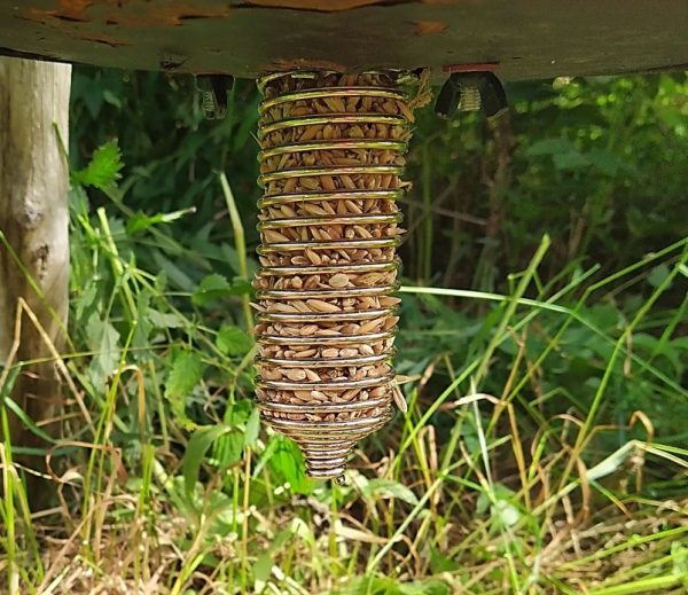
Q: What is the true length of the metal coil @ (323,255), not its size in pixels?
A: about 14.7 centimeters
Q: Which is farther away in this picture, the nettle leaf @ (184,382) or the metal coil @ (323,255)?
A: the nettle leaf
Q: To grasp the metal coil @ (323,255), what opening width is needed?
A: about 4.9 centimeters
